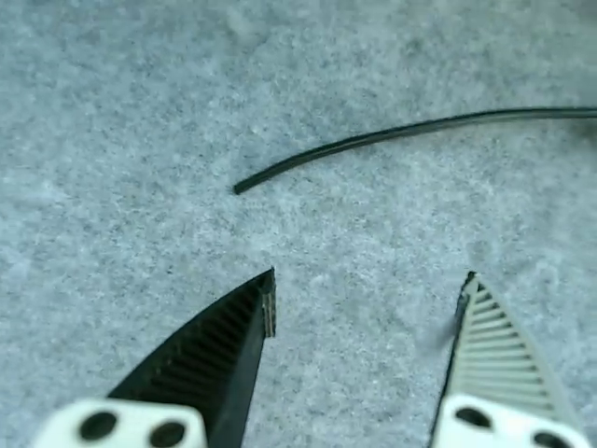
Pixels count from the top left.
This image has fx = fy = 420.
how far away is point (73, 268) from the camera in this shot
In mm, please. 150 mm.
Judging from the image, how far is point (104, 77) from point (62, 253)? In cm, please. 6.2 cm.
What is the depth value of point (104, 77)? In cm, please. 13.2 cm.
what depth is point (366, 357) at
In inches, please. 6.6 in.
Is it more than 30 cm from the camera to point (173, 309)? No.
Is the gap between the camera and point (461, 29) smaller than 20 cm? Yes.
